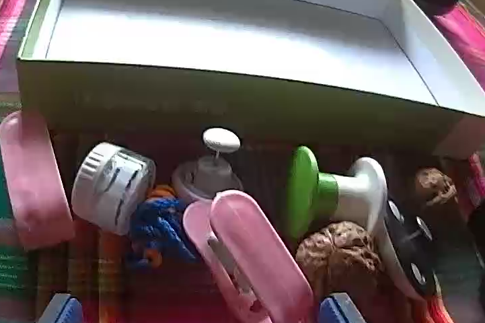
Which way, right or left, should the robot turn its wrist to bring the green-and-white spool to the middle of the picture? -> Right.
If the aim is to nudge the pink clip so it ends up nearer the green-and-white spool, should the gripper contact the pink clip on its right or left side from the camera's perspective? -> Left.
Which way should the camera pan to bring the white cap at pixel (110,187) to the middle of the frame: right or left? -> Left.
